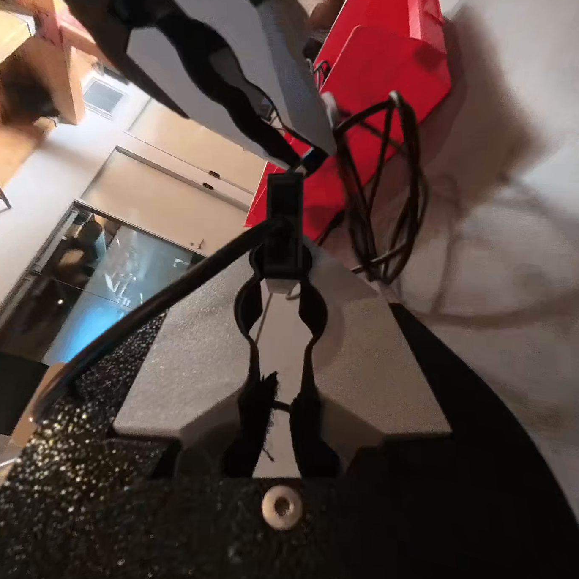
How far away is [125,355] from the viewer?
7.8 cm

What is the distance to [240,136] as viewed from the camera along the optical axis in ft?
0.523

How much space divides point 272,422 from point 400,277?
0.218 metres

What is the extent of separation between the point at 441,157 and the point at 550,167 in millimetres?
107

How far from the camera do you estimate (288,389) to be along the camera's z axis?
1.238 ft

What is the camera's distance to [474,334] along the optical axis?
181mm

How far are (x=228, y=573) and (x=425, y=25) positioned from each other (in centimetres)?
38.0

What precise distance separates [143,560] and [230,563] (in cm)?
1.1

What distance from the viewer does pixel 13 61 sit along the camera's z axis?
3404mm

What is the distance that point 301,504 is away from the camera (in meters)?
0.053

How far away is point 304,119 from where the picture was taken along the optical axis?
0.145 metres

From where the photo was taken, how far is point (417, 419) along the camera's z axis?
0.068 meters

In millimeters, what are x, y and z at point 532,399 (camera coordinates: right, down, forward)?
(98, 44, 143)

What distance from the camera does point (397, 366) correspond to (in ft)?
0.258

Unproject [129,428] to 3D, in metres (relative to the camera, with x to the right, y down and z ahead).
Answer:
(-0.030, 0.026, 0.064)

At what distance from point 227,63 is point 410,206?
0.141 m

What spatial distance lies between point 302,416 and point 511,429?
0.847ft

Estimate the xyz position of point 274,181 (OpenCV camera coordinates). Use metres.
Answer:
(-0.005, -0.034, 0.106)
